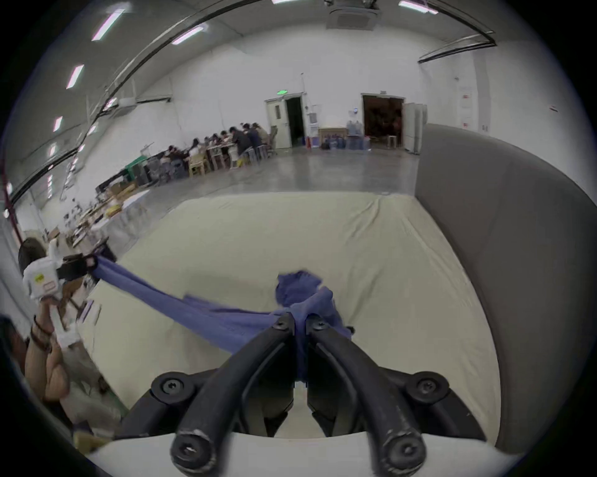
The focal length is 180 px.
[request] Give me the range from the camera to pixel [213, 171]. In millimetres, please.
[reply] 4771 millimetres
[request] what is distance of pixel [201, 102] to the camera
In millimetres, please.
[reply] 5265 millimetres
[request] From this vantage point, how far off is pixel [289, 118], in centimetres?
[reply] 579.7 centimetres
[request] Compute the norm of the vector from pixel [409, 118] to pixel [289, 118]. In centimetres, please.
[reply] 443.2 centimetres
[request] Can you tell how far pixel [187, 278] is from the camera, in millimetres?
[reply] 643 millimetres
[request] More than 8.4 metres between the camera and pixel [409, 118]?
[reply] no
